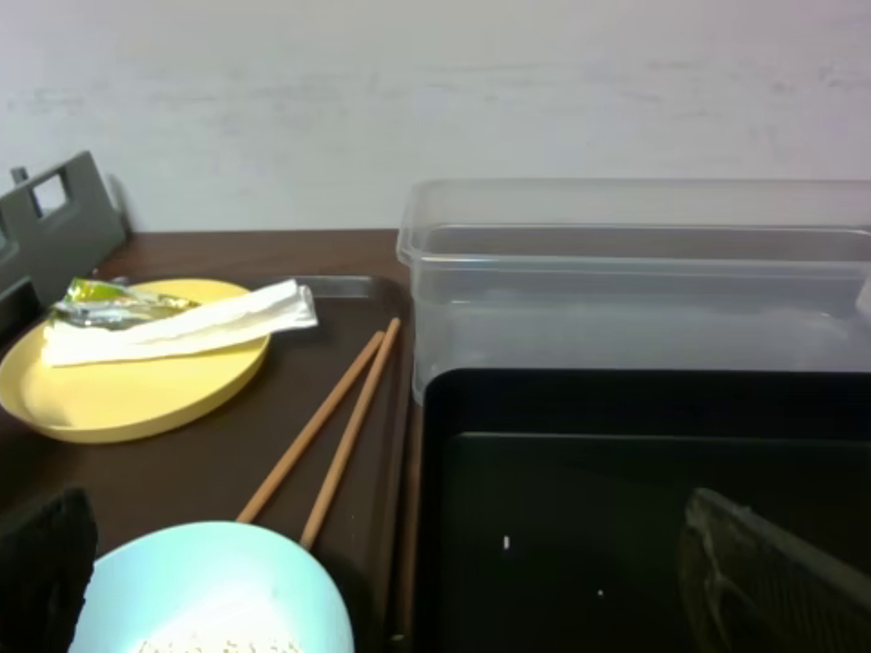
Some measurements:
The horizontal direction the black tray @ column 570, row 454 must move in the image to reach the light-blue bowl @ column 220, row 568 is left.
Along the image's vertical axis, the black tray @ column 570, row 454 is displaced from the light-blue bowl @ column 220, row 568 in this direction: up.
